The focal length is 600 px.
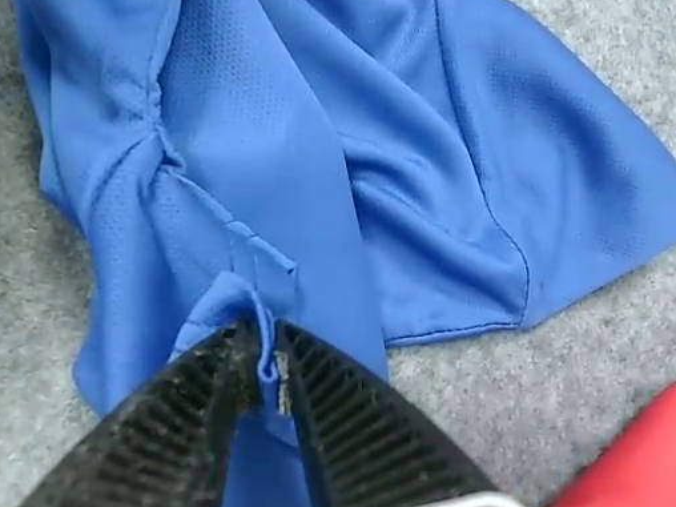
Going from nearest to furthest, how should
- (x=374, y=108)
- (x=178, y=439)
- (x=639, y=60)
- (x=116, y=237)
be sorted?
(x=178, y=439) < (x=116, y=237) < (x=374, y=108) < (x=639, y=60)

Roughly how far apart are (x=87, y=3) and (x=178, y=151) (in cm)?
4.2

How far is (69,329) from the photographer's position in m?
0.162

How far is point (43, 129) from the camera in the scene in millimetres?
153

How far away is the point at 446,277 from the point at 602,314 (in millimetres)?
67

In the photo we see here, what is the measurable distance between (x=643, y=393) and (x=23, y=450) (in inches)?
7.94

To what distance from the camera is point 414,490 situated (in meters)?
0.087

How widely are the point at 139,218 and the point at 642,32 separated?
0.209 meters

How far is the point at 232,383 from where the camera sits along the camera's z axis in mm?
115

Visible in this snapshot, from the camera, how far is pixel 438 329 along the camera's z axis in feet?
0.626

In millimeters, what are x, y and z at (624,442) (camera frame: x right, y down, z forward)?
(88, 58, 192)

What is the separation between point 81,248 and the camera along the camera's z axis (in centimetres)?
16.5

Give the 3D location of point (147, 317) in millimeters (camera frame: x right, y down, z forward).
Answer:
(-45, 15, 141)

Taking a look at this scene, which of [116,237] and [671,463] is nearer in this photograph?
[116,237]

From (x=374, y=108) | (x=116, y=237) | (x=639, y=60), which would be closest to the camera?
(x=116, y=237)

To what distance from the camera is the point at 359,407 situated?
0.105 meters

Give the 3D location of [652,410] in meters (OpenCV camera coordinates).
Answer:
(0.100, 0.050, 0.198)

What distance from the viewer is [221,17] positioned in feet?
0.504

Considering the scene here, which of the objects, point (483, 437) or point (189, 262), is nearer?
point (189, 262)

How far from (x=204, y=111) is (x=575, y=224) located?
0.415 feet

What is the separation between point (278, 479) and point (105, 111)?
9.8 centimetres

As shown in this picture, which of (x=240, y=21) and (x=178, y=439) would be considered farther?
(x=240, y=21)

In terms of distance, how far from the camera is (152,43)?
0.146 metres
